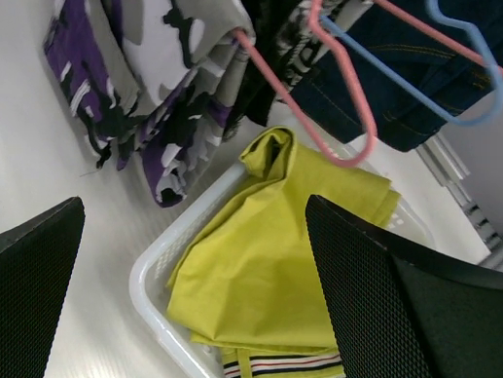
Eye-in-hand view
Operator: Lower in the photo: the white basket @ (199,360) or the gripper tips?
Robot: The white basket @ (199,360)
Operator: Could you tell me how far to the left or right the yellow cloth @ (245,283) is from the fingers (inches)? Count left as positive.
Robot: -2.4
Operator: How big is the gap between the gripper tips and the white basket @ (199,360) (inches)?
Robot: 9.3
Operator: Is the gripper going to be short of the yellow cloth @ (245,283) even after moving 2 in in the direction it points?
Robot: Yes
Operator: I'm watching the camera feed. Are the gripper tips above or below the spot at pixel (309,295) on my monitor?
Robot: Above
